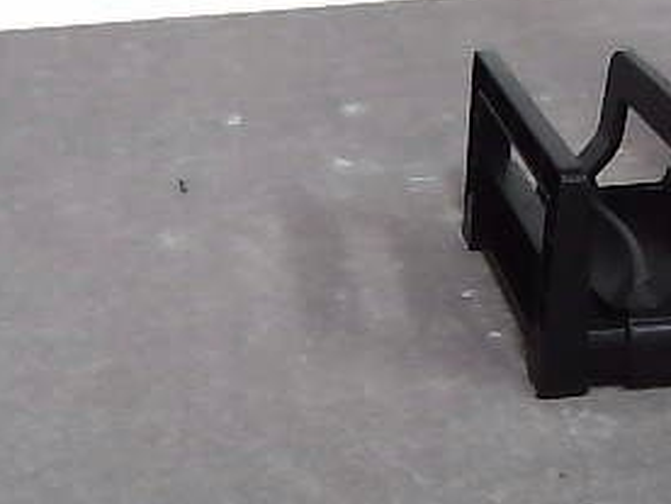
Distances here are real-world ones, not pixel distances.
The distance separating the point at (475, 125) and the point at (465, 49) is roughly 24.7cm.
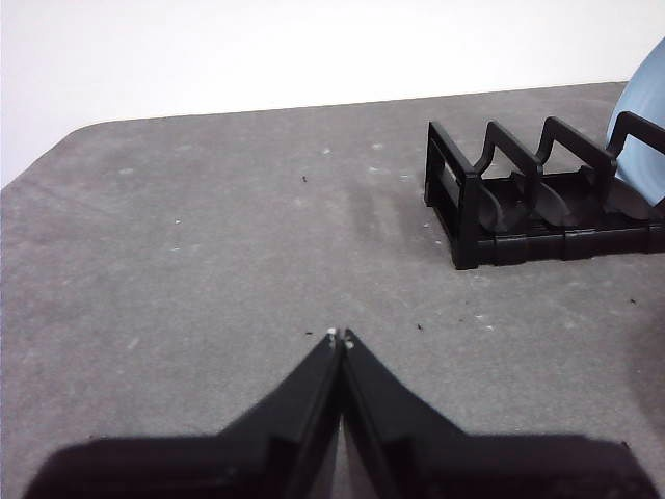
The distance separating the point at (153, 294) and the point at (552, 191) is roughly 33.4cm.
